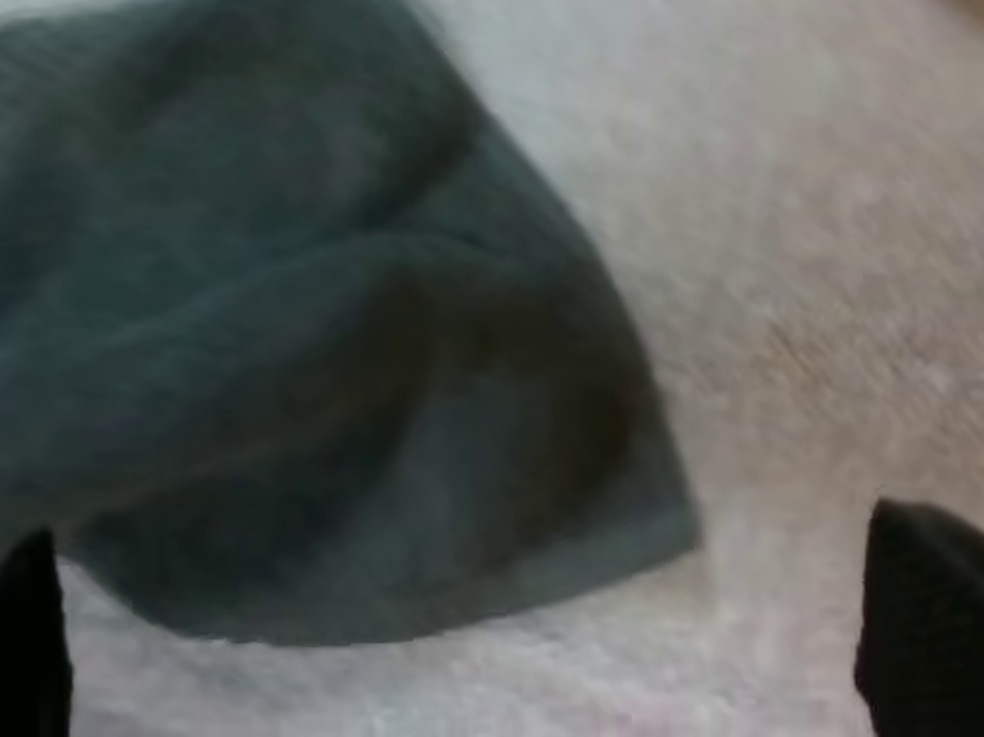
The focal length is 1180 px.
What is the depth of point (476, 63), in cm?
33.1
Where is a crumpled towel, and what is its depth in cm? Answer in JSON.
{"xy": [209, 309], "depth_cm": 29.7}
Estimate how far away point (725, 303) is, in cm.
30.9
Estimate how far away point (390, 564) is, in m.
0.314
